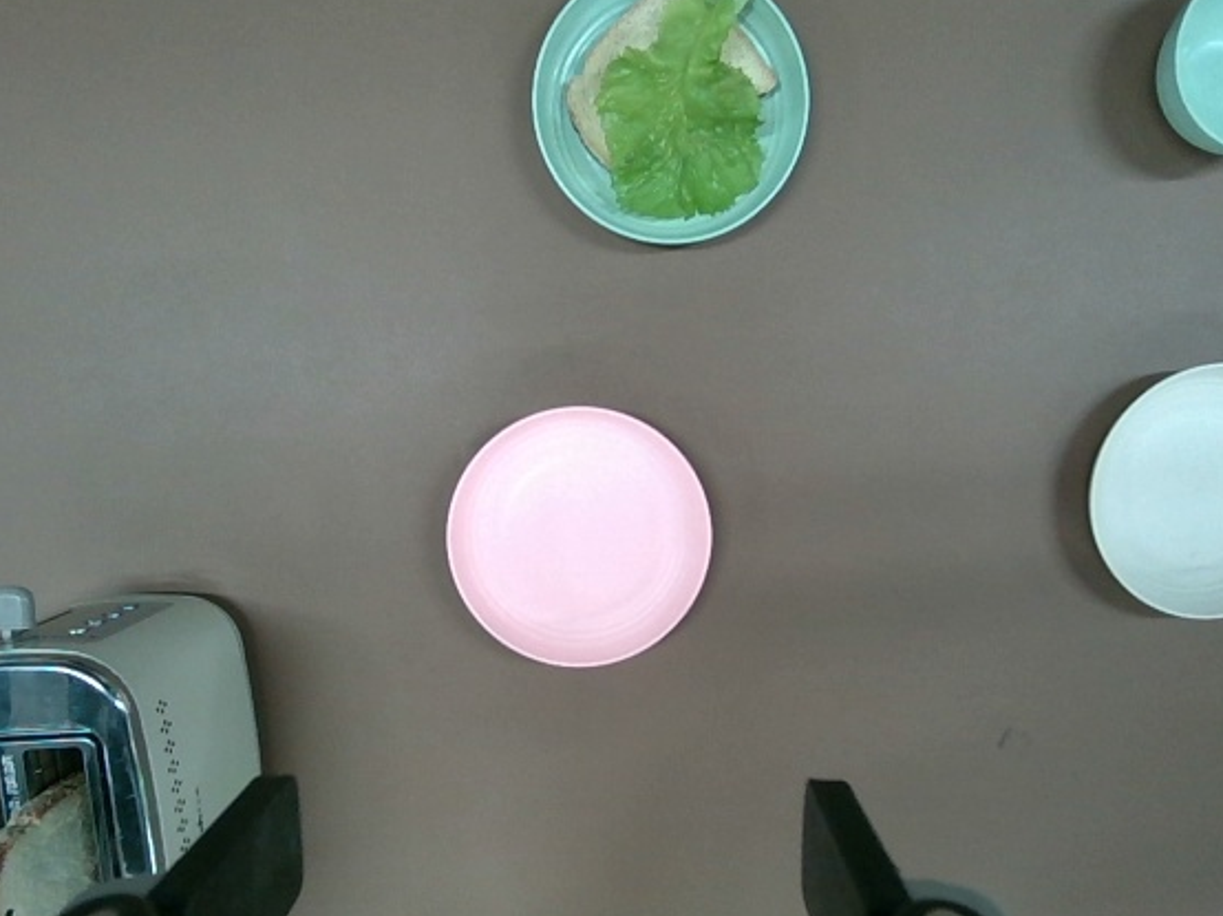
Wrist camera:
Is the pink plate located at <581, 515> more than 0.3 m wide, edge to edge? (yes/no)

No.

